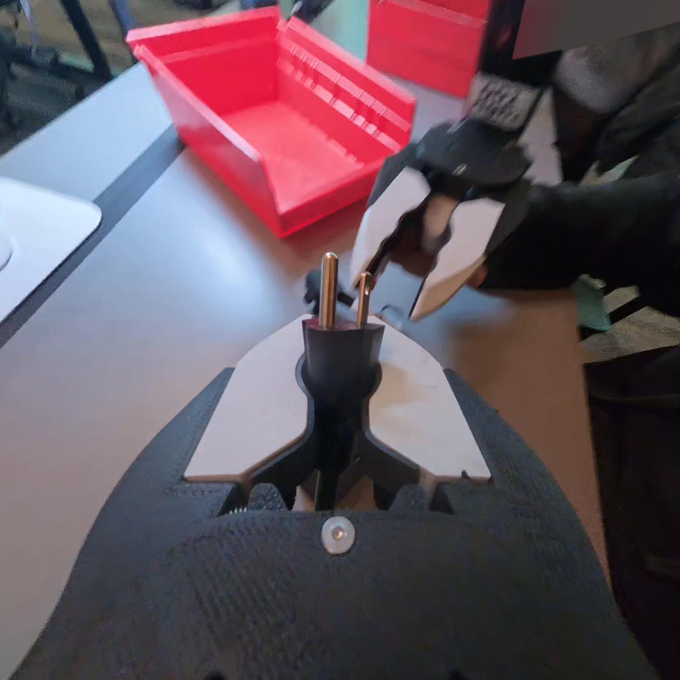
> Could you work out the distance between the red bin at (272, 121) and the small black plug at (312, 287)?
approx. 36.5 centimetres
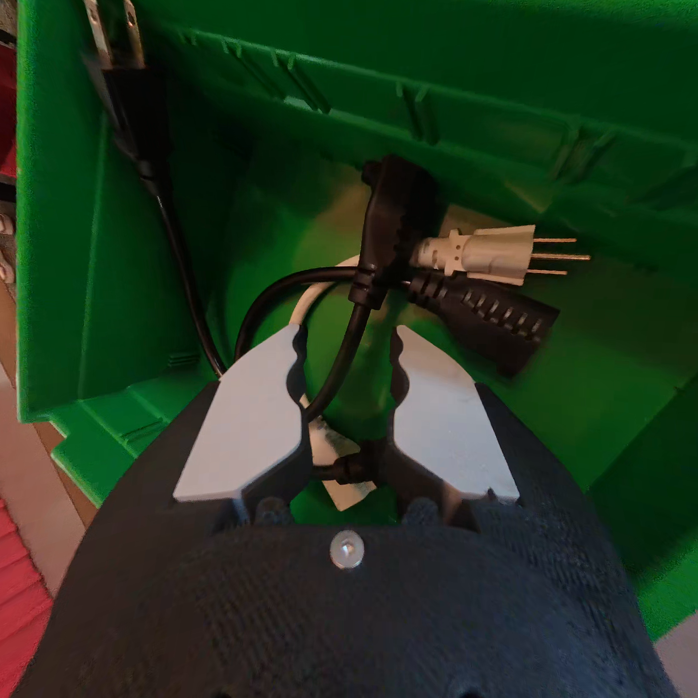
> Could you work out the distance between the green bin at (94, 264) and the white three-prong plug at (491, 257)?
approx. 20.0 centimetres
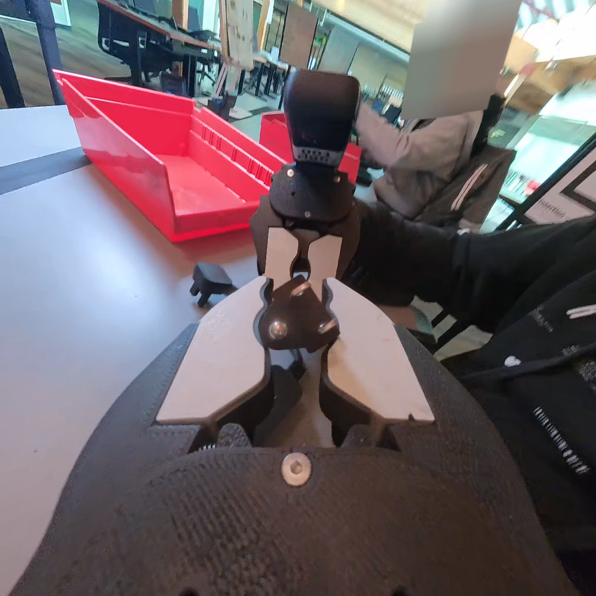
> Could you work out the distance between the spot at (79, 543) and the plug at (295, 322)?
approx. 6.6 centimetres
